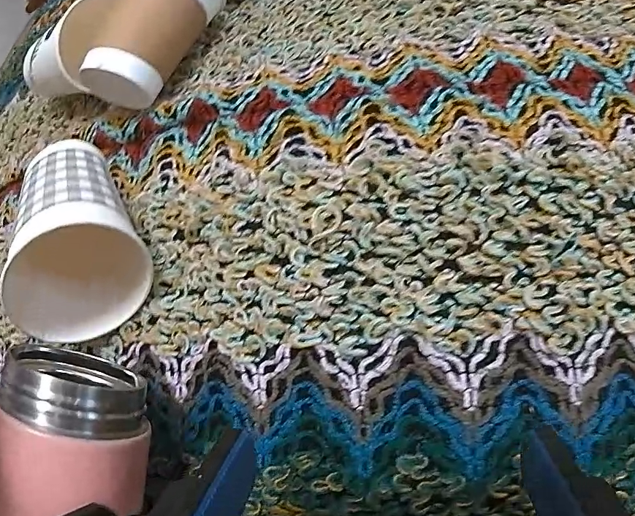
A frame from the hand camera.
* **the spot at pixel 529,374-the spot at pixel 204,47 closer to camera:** the spot at pixel 529,374
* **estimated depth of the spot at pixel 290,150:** 21.6 centimetres
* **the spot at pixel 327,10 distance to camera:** 25.0 centimetres
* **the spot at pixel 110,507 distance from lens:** 12.4 centimetres
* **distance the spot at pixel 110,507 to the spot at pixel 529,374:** 15.7 centimetres
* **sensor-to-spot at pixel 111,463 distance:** 12.7 centimetres
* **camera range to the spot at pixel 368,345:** 17.1 centimetres
